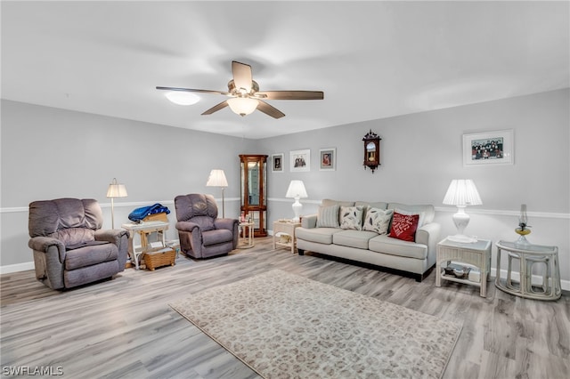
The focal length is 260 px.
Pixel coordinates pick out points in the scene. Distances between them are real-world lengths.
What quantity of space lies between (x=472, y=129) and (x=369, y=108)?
4.81ft

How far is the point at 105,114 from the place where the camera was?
4473mm

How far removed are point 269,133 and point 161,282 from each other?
12.6ft

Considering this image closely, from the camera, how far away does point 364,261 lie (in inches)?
155

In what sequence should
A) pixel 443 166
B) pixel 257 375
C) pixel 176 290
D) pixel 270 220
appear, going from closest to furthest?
pixel 257 375, pixel 176 290, pixel 443 166, pixel 270 220

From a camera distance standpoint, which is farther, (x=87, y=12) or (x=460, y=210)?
(x=460, y=210)

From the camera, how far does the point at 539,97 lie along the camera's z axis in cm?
332

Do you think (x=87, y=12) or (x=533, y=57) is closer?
(x=87, y=12)

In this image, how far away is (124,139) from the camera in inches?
187

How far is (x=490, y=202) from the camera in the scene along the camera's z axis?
3.67m

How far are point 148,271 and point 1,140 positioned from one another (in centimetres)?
272

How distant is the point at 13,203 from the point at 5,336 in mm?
2452

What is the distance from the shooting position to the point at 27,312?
263 centimetres

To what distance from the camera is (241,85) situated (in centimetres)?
239

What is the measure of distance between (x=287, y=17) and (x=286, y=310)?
8.41 feet

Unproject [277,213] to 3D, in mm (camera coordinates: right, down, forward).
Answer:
(-186, 601, 6484)

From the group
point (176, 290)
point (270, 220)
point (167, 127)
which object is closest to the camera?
point (176, 290)

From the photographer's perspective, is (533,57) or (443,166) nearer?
(533,57)

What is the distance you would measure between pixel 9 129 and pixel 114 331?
3.50 metres

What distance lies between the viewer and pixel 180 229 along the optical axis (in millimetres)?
4547

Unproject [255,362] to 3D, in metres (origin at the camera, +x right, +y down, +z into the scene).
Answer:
(-0.22, 1.26, 1.92)

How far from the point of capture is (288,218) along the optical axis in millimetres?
6254

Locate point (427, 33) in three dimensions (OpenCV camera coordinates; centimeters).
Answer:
(110, -121, 205)
